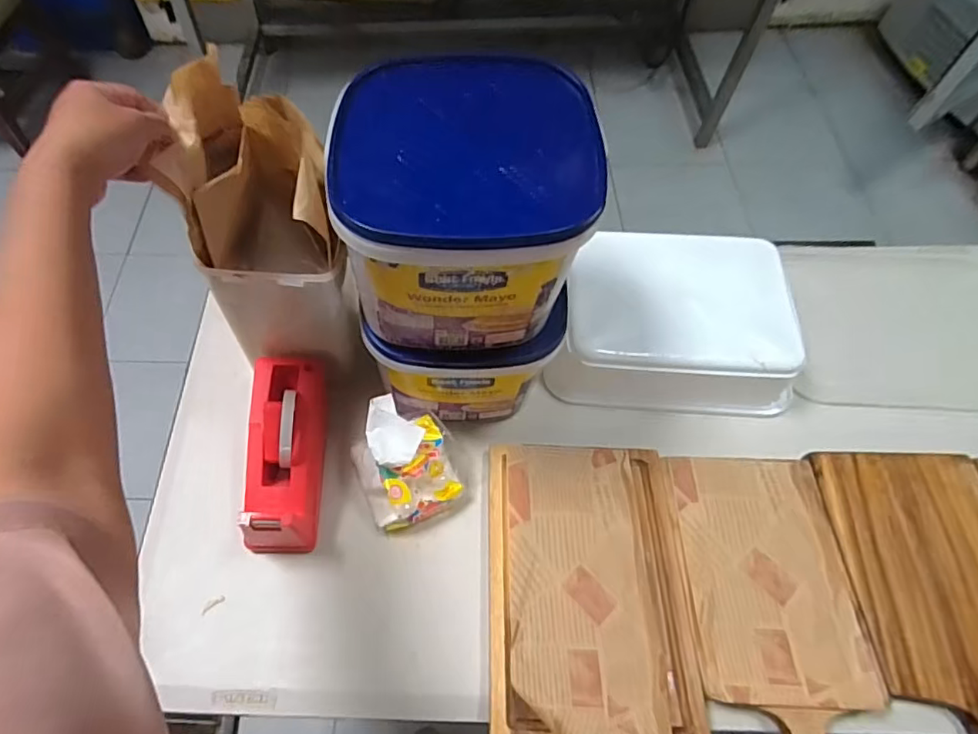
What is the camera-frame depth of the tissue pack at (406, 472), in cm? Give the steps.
Opposite edges: (383, 394), (425, 521)
Real size across the view ≈ 14.6 cm
Size in pixels = sqrt((425 - 383)^2 + (521 - 394)^2) = 134 px
Focal length ≈ 560 px
Depth = focal length * real size / size in pixels = 560 * 14.6 / 134 = 61.0 cm
